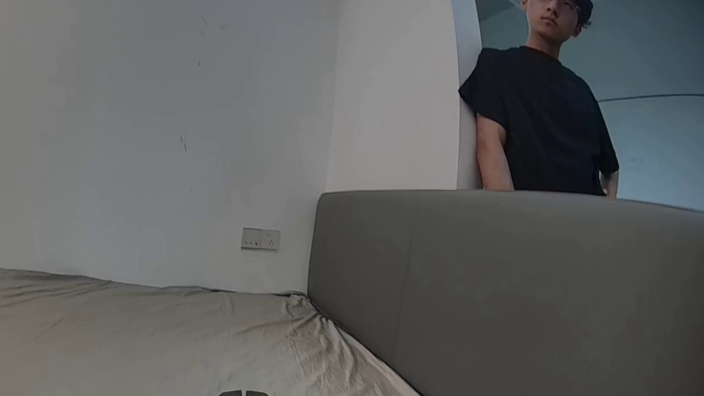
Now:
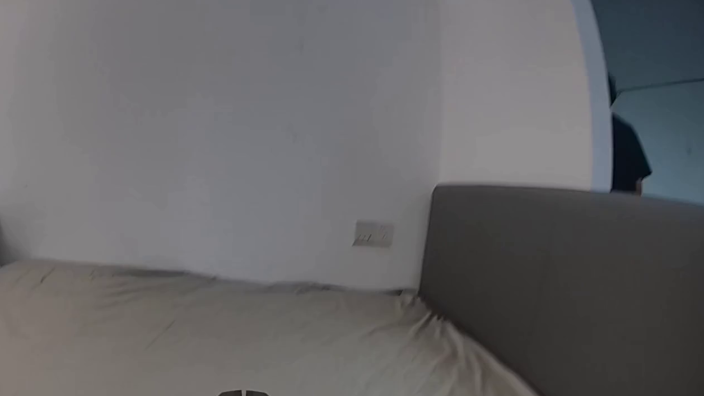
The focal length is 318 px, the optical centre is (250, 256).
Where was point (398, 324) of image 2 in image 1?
[278, 322]
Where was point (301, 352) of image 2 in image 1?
[173, 346]
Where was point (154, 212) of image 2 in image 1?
[54, 217]
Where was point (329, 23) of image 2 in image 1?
[230, 40]
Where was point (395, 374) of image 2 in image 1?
[262, 366]
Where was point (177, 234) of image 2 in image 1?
[74, 240]
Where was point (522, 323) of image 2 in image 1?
[390, 318]
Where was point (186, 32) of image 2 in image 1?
[95, 43]
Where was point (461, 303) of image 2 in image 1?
[339, 303]
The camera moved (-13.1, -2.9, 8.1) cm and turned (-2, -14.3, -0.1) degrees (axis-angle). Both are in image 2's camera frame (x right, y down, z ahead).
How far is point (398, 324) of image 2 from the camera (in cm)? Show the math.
Same point in image 1: (278, 322)
Lens distortion: too large to triangulate
Depth ≈ 101.1 cm
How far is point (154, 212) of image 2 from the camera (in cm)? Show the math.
Same point in image 1: (54, 217)
Lens distortion: too large to triangulate
Depth ≈ 138.2 cm
